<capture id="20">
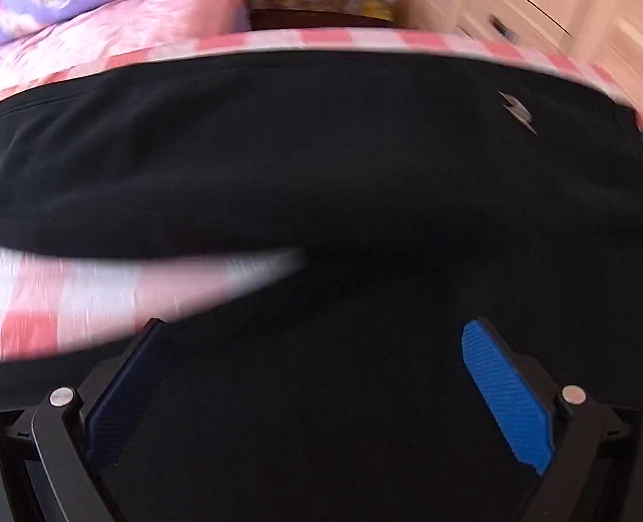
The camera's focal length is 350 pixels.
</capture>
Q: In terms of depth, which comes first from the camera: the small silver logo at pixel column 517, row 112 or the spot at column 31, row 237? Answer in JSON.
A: {"result": "spot at column 31, row 237"}
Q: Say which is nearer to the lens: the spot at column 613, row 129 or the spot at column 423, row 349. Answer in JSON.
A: {"result": "spot at column 423, row 349"}
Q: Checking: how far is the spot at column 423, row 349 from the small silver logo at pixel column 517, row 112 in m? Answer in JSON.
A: {"result_m": 0.228}
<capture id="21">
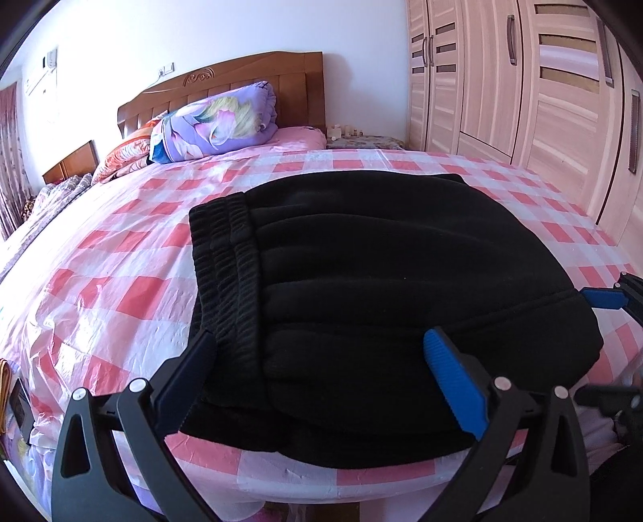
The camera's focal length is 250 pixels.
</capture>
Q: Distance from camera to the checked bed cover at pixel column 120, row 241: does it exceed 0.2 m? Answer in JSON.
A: {"result": true}
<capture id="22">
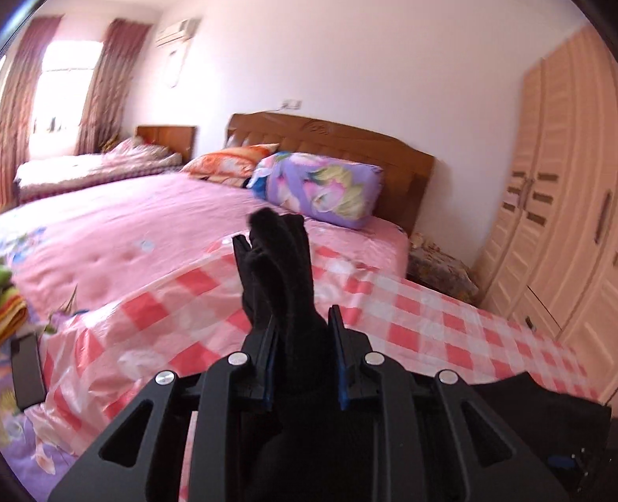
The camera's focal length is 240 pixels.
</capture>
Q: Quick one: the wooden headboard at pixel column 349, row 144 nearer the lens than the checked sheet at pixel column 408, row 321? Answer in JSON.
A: {"result": false}
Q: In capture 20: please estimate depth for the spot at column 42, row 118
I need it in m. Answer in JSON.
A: {"result_m": 0.249}
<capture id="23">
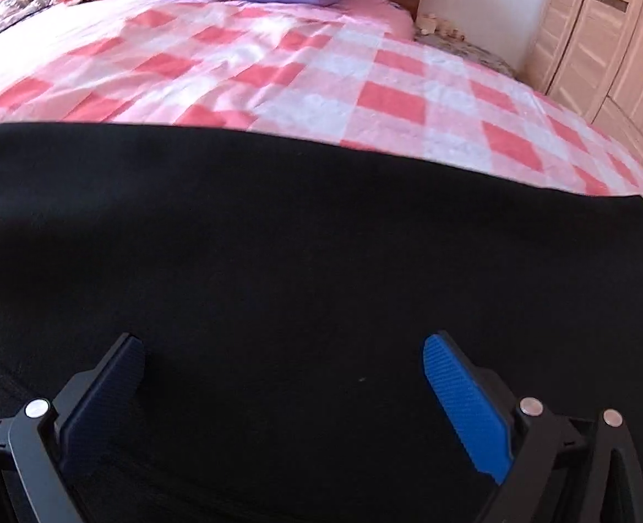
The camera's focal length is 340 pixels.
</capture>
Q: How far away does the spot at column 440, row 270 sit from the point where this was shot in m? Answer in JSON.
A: {"result_m": 0.145}
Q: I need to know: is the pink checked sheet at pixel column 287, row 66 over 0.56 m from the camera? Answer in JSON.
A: {"result": false}
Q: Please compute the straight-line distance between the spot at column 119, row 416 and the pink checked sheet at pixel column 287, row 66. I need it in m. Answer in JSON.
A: {"result_m": 0.310}
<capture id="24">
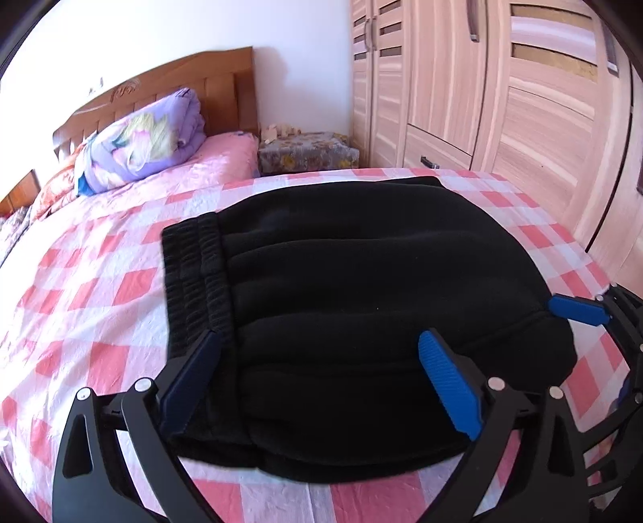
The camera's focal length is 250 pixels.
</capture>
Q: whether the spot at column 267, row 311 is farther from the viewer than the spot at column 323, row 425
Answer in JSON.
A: {"result": true}
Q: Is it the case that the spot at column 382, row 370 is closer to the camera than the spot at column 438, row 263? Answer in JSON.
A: {"result": true}
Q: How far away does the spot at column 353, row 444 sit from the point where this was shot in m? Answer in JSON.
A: {"result_m": 0.084}
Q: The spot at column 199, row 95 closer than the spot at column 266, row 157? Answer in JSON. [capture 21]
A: {"result": false}
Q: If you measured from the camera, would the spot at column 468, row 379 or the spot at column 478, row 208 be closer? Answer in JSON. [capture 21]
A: {"result": "spot at column 468, row 379"}
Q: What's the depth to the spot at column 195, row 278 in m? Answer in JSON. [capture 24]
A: {"result_m": 0.140}
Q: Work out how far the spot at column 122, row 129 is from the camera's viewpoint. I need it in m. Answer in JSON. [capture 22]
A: {"result_m": 2.774}
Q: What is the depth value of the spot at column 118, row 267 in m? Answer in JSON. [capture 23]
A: {"result_m": 0.119}
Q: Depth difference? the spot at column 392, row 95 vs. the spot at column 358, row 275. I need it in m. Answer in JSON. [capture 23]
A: {"result_m": 0.134}
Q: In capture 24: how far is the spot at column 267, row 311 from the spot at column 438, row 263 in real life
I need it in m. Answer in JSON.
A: {"result_m": 0.117}
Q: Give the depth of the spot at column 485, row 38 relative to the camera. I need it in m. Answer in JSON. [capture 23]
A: {"result_m": 1.289}
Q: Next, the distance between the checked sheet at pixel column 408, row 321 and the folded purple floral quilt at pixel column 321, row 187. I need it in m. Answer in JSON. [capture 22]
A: {"result_m": 0.911}
